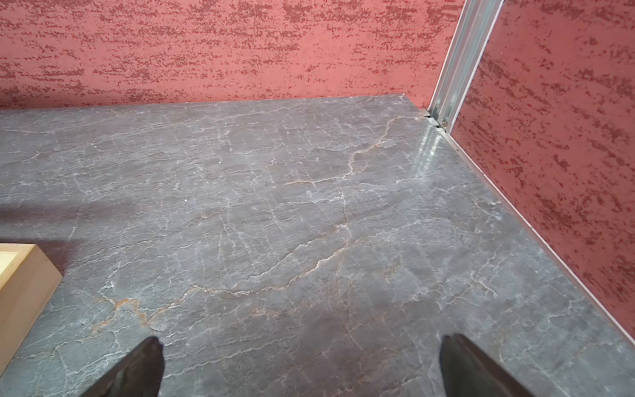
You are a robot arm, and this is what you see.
Q: Checking: how far is the point at <377, 59> from my camera right now? (in metres) Use a full sentence.
A: Seen from the camera, the point at <377, 59> lies at a depth of 0.432m.
Q: Depth estimate for the point at <415, 255>, please. (in metres) Use a full sentence.
A: The z-distance from the camera to the point at <415, 255> is 0.256m.
Q: Where along the depth axis is the point at <557, 18>, counting from the camera? (in metres) Use a full sentence.
A: The depth of the point at <557, 18> is 0.315m.
Q: How far apart, point to point, are the point at <615, 50> and the point at <587, 156>? (in metres) Use a full sentence.
A: The straight-line distance between the point at <615, 50> and the point at <587, 156> is 0.090m.
Q: Depth to the point at <450, 244>, please. (in metres) Use a full sentence.
A: The estimated depth of the point at <450, 244> from the camera is 0.268m.
Q: distance camera the point at <615, 50>
(in metres) Use a full sentence.
A: The point at <615, 50> sits 0.270m from the camera.
